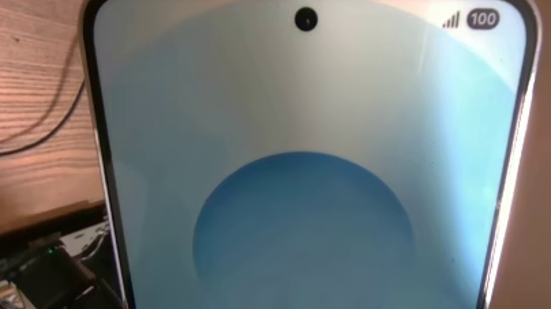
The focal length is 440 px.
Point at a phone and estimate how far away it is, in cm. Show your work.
Location: (313, 101)
Edge pixels: (109, 210), (508, 210)
Apparent size = 508 - 109 = 399 px
Actual size ~ 7.3 cm
Depth = focal length * actual size / apparent size = 440 * 7.3 / 399 = 8.1 cm
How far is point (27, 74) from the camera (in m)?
0.31
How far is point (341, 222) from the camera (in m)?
0.08
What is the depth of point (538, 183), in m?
0.85
